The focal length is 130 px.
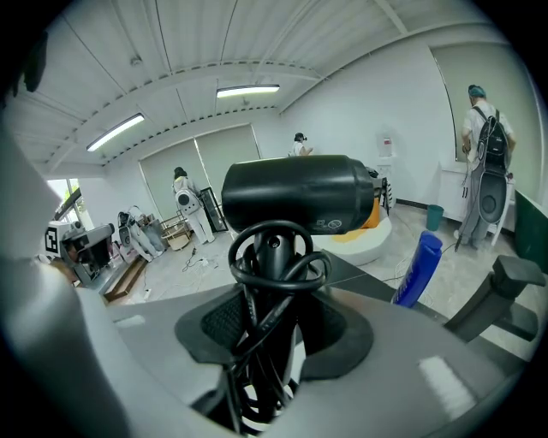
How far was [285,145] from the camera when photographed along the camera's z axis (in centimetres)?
394.8

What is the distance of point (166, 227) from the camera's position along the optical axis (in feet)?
9.639

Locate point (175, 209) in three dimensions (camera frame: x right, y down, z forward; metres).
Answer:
(-2.971, -0.312, 3.315)

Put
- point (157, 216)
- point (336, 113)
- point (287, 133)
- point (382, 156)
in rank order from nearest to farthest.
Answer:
point (382, 156)
point (336, 113)
point (157, 216)
point (287, 133)

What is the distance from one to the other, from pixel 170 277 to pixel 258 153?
392.3cm

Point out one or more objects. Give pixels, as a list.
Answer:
- blue bottle (417, 269)
- coiled black cord (272, 266)
- black hair dryer (300, 198)

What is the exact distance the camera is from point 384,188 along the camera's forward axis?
145.5 centimetres

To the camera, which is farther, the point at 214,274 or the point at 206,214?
the point at 206,214

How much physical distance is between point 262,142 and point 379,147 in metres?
3.164

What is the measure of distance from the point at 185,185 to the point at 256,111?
3.098 meters

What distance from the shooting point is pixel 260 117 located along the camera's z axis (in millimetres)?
3378

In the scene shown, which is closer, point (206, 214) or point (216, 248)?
point (216, 248)

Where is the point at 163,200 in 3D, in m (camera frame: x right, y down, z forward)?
(-3.268, -0.557, 3.097)

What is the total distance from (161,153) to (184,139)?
0.805 metres

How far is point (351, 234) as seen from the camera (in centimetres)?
127.3

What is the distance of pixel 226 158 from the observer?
3555 mm

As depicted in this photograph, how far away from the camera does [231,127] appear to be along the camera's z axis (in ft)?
10.413

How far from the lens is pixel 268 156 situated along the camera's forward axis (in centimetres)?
387.4
